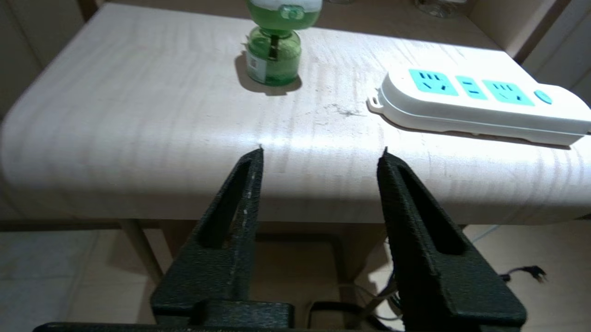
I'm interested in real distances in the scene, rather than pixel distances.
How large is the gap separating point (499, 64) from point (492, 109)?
17.3 centimetres

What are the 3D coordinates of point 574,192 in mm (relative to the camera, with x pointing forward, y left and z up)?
(253, -236, -16)

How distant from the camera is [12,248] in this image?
80.1 cm

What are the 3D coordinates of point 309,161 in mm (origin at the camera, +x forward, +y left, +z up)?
(224, -9, 9)

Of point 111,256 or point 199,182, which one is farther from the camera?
point 111,256

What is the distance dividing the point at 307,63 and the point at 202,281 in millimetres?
258

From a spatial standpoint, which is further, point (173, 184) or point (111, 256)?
point (111, 256)

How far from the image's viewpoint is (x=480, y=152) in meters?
0.24

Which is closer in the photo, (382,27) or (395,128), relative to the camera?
(395,128)

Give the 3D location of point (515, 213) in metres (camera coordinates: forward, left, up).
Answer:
(0.262, -0.192, -0.035)

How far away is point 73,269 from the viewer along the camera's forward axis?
789 mm

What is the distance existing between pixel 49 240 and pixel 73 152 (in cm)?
87.2

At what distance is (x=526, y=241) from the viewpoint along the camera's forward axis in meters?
1.10

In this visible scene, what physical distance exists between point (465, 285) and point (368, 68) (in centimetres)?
27.0

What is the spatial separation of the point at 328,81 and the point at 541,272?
3.842ft

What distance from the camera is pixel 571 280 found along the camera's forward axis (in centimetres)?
101.5

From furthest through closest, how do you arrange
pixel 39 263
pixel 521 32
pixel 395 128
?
pixel 39 263
pixel 521 32
pixel 395 128

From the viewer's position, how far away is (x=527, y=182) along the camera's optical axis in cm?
24.4

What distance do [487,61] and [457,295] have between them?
0.38m

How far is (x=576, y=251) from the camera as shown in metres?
1.10

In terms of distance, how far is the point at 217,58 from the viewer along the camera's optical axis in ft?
0.87

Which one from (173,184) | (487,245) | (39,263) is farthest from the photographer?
(487,245)

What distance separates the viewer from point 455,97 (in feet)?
0.75
